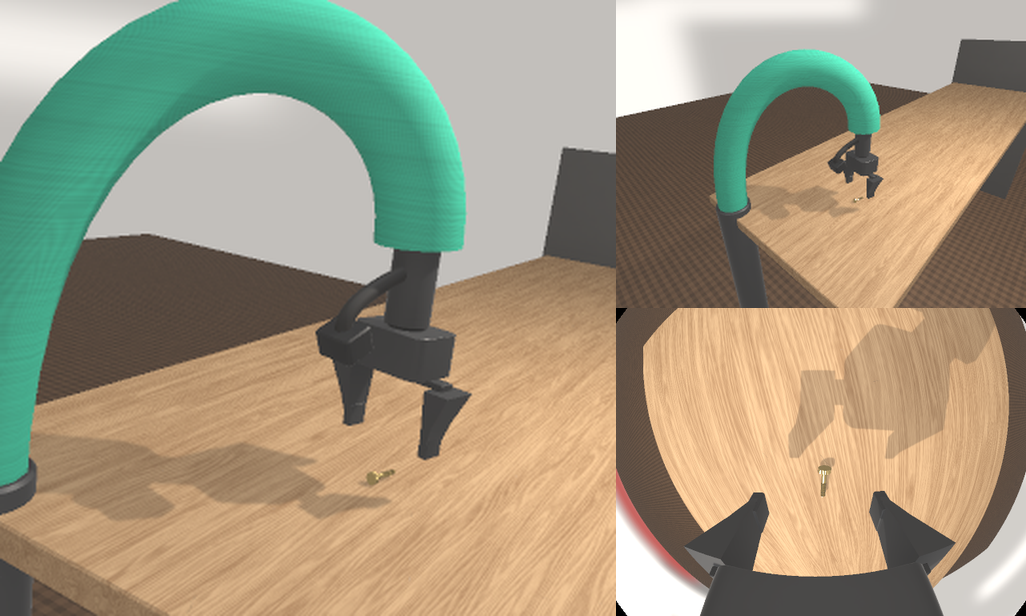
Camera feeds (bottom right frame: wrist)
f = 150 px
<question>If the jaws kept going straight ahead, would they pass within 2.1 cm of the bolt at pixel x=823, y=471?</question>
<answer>yes</answer>
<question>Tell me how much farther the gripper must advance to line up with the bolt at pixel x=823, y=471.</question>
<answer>The bolt at pixel x=823, y=471 is 0.032 m ahead.</answer>
